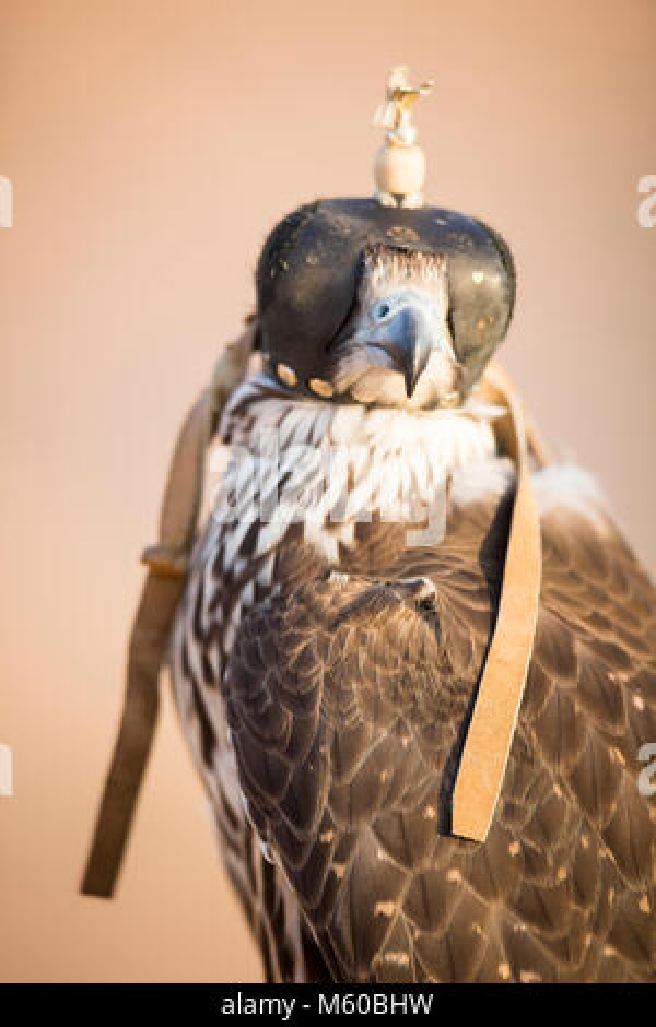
I need the width of the falconry hood. I need it in mm. Roughly is fine.
=> 54 mm.
I need the width of the knotted leather cord at pixel (160, 621). I need it in mm. Roughly is fine.
=> 8 mm.
Before I go further, how long is the knotted leather cord at pixel (160, 621) in mm? Roughly is fine.
=> 151 mm.
The knotted leather cord at pixel (160, 621) to the falconry hood at pixel (344, 243), how far in mm? Roughly is fine.
=> 118 mm.
